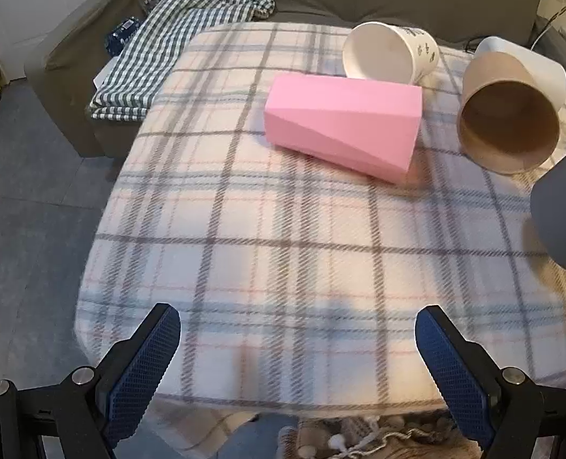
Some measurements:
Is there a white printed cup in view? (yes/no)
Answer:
yes
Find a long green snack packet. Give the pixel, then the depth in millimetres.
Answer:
The camera can't see the long green snack packet from here.
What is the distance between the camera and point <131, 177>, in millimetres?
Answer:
215 millimeters.
